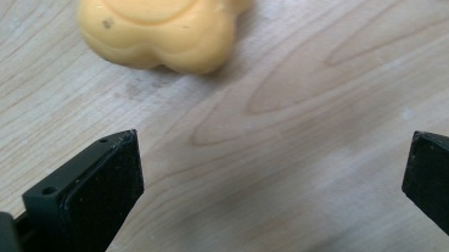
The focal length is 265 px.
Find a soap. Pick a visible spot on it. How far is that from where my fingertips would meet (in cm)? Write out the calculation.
Where the fingertips would meet: pixel (268, 139), depth ~ 11.2 cm
Soap: pixel (163, 26), depth ~ 7.9 cm
Forward = object depth - fingertip depth = 7.9 - 11.2 = -3.3 cm
Right of the fingertips ~ -3.4 cm
Down from the fingertips ~ -3.5 cm
Total distance = sqrt(forward**2 + right**2 + down**2) = sqrt((-3.3)**2 + (-3.4)**2 + (-3.5)**2) = 5.9 cm
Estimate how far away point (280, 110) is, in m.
0.113
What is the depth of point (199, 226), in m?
0.122
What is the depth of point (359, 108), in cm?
11.1
